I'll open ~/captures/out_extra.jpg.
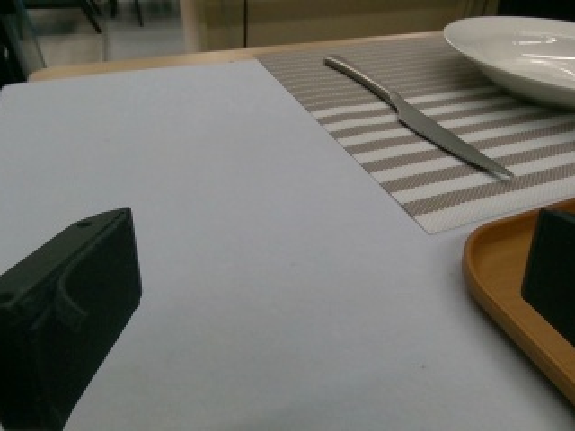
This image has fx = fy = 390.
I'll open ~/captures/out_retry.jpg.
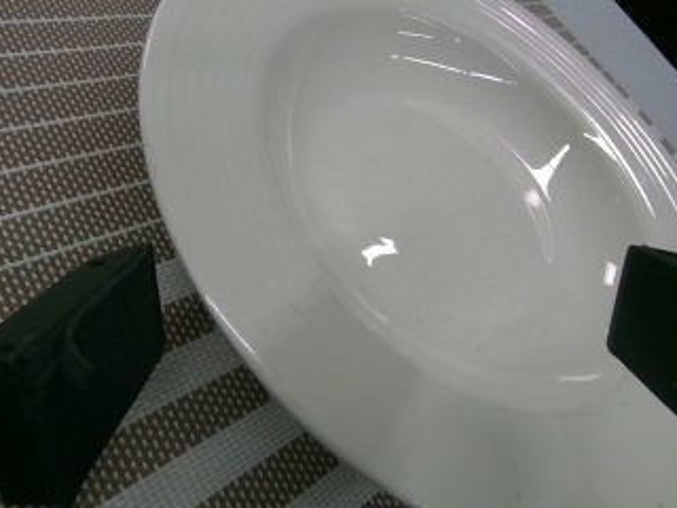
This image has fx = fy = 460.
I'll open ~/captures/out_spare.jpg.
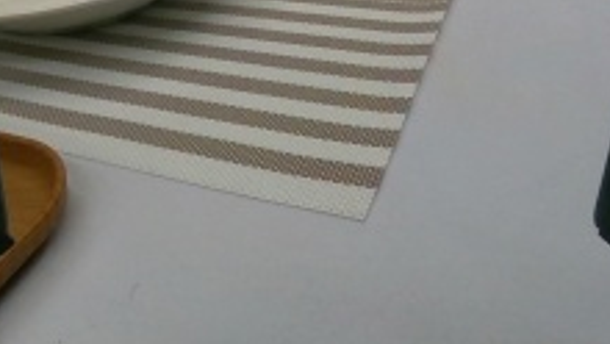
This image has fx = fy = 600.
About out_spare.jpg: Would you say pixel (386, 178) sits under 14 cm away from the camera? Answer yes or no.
no
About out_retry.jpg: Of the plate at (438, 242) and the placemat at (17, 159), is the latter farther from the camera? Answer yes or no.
no
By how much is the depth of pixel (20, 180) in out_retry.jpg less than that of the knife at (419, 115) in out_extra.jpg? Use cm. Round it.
19 cm
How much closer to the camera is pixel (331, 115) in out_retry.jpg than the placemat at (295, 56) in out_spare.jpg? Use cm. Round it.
12 cm
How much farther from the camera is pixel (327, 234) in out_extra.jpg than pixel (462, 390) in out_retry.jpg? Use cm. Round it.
8 cm
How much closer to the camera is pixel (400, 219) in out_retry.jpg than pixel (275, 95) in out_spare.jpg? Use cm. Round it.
9 cm
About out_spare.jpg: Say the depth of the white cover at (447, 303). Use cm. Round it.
17 cm
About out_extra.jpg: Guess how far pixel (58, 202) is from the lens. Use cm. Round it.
22 cm
